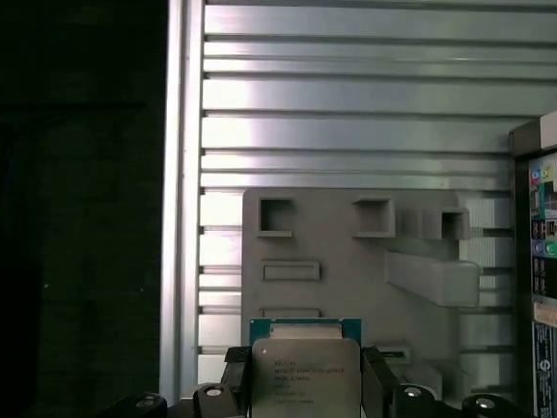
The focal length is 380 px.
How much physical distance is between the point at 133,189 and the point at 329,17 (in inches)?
38.44

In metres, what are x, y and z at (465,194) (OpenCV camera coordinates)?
(0.193, -0.015, 0.392)

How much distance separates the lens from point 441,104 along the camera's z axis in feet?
1.30

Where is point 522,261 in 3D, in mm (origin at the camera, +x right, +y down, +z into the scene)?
(240, 51, 371)

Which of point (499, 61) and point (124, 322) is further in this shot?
point (124, 322)

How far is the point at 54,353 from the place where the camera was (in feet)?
3.89

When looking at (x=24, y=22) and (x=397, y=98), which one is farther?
(x=24, y=22)

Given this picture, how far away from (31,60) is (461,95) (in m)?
1.34

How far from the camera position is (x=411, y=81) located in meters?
0.40

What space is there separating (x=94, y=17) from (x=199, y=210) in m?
1.18

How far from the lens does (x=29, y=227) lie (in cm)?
120.8

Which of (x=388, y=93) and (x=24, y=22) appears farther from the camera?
(x=24, y=22)

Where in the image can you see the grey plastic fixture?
(341, 237)

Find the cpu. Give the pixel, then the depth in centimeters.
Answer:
(304, 384), 14.7 centimeters

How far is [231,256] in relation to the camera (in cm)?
38.6

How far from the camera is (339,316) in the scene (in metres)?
0.38

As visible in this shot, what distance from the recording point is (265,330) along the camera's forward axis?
0.15 meters

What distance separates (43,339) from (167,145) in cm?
111.4

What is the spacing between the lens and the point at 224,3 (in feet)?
1.32
